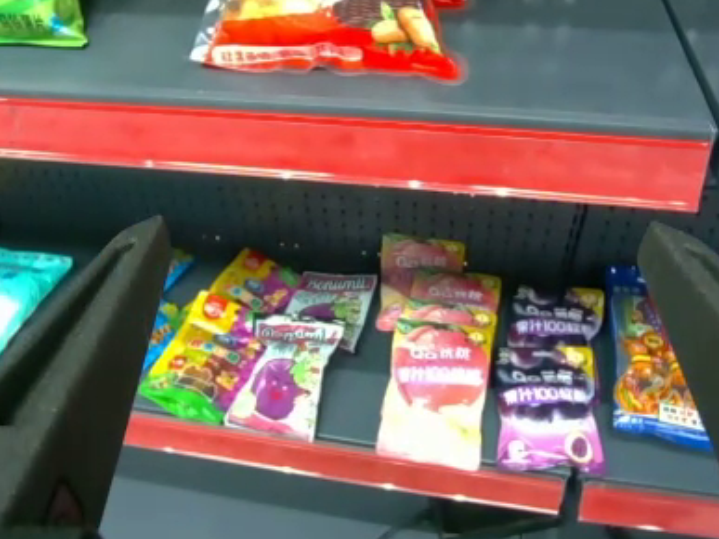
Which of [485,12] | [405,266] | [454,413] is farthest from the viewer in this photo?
[405,266]

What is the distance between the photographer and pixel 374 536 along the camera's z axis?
3.140 feet

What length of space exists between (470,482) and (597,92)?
1.384 feet

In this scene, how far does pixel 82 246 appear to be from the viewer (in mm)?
898

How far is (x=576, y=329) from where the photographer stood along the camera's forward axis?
72.3 cm

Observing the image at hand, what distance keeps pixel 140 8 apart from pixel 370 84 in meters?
0.248

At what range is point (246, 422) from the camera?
26.32 inches

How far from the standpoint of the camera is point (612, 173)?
351 millimetres

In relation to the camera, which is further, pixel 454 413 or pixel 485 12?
pixel 454 413

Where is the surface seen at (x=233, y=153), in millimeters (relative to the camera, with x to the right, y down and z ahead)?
(-80, -74, 390)

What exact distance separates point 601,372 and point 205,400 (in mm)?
448

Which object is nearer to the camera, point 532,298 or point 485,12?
point 485,12

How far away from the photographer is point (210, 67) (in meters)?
0.422

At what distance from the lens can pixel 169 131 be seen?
393 millimetres

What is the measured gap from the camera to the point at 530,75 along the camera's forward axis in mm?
399

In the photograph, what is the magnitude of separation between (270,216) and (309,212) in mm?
59

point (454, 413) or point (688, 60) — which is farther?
point (454, 413)

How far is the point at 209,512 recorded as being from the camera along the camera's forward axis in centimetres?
98.9

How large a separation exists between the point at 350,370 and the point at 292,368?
0.069 metres

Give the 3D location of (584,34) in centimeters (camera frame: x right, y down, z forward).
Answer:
(16.5, -17.2, 44.4)

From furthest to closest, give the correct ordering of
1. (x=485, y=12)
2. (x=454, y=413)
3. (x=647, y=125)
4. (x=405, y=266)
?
(x=405, y=266)
(x=454, y=413)
(x=485, y=12)
(x=647, y=125)

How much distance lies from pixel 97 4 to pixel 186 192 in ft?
1.144

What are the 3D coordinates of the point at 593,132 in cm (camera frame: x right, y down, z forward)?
(13.5, -7.9, 35.0)
